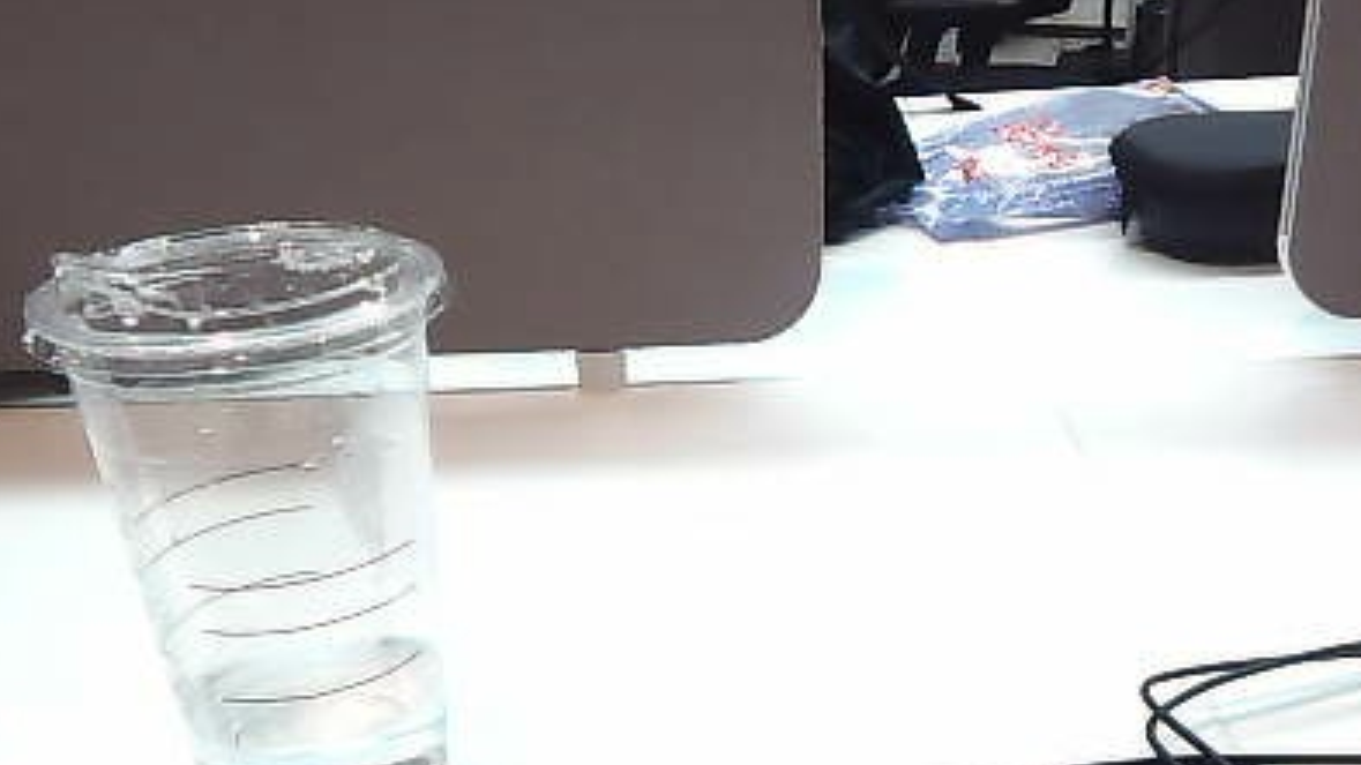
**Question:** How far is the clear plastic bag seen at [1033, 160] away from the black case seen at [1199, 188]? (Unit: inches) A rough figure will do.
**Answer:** 5 inches

